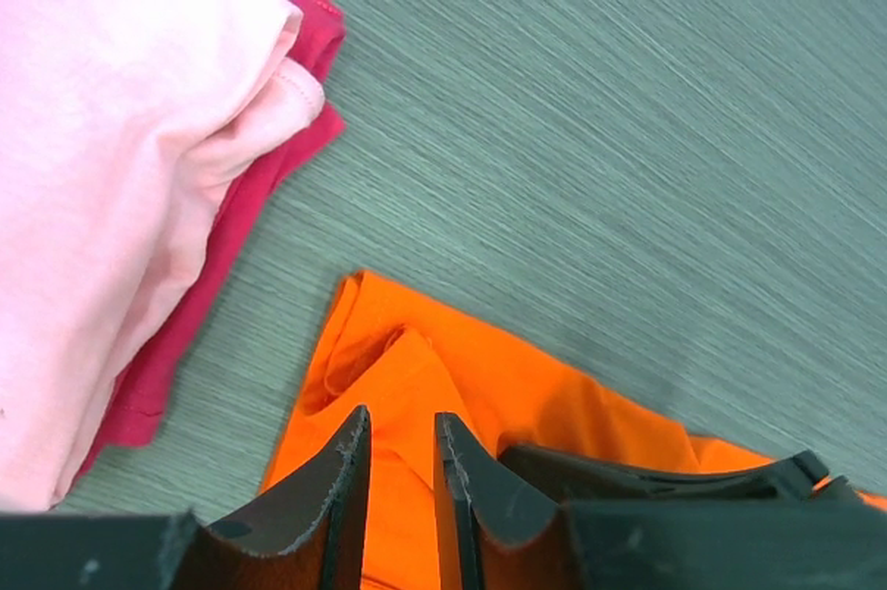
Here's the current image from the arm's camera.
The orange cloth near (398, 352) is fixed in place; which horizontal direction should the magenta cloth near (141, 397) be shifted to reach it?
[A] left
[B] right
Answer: [B]
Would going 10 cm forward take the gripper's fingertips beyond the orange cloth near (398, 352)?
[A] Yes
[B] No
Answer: [A]
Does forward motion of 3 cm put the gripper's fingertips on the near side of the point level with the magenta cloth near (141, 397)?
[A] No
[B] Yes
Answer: [B]
